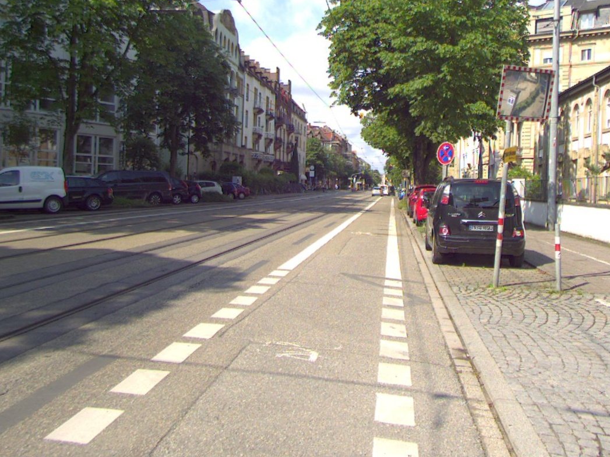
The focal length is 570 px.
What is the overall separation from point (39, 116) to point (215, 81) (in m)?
10.6

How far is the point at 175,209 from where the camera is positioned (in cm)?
1845

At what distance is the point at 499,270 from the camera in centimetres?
915

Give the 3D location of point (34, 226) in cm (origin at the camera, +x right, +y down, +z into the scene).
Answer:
(-574, -5, 1226)

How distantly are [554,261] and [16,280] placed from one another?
27.5ft

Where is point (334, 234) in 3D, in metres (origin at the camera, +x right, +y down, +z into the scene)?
(0.66, 0.12, 12.98)

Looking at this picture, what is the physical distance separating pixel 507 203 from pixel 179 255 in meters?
5.13

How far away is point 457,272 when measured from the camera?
8911 millimetres

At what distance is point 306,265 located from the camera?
8737 mm

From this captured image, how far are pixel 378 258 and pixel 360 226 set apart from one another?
18.9ft

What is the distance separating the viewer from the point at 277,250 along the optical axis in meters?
10.1

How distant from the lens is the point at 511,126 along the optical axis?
58.4 metres

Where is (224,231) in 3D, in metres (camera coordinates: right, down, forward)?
(-1.79, 0.05, 12.85)

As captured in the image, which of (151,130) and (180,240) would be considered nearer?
(180,240)

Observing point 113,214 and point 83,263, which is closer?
point 83,263

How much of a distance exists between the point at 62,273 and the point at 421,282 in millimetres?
4749

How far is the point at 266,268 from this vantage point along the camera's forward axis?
328 inches

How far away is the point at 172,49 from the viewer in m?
28.5

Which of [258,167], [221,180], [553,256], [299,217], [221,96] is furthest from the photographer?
[258,167]

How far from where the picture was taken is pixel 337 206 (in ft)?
76.5

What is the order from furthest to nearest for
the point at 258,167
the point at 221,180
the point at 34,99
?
the point at 258,167 → the point at 221,180 → the point at 34,99

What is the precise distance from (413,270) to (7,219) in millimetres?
10082
